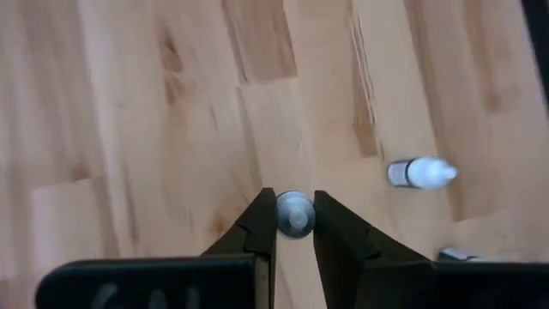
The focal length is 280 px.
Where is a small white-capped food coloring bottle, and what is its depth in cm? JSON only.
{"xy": [295, 214], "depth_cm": 9.3}
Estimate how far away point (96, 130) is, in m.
0.174
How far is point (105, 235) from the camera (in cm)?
16.9
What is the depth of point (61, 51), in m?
0.175
